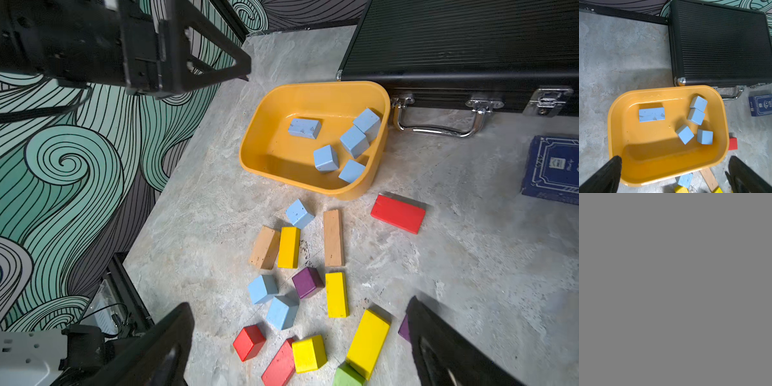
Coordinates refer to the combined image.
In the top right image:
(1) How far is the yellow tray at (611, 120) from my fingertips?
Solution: about 15.5 centimetres
